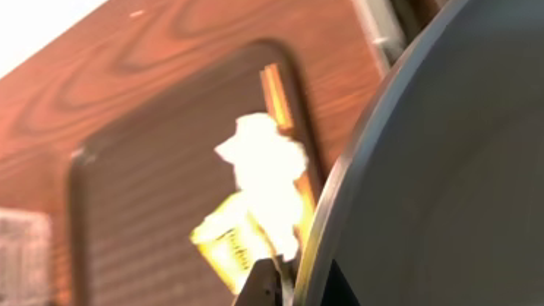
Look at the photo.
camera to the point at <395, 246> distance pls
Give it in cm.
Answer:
11.1
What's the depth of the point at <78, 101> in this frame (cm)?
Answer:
58.3
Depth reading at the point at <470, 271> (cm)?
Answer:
12.0
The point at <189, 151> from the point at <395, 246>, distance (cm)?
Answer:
36.9
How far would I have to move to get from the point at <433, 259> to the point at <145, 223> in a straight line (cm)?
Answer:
40.0
